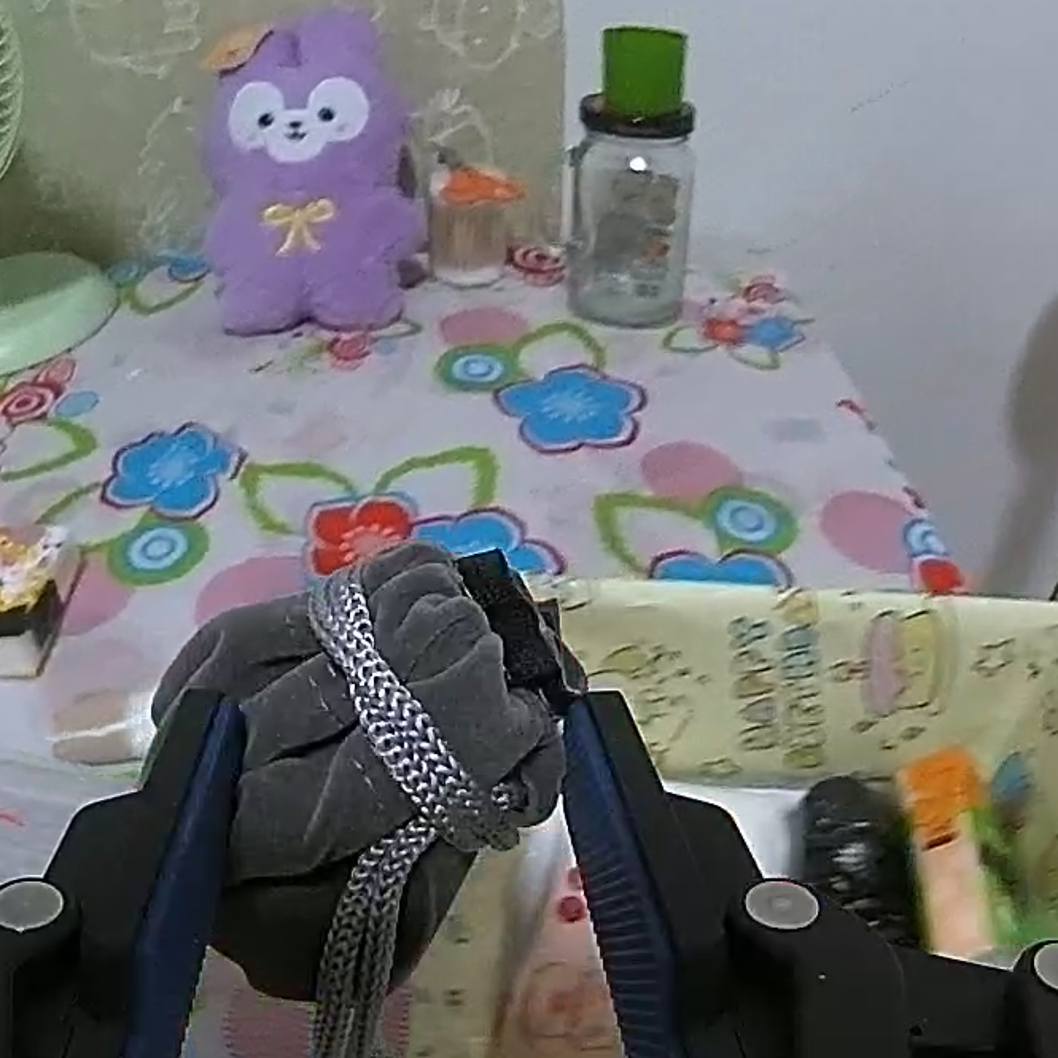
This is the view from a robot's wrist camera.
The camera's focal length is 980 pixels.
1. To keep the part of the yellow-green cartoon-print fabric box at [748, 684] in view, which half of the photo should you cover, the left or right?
left
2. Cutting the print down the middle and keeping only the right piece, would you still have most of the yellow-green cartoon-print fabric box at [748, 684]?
yes
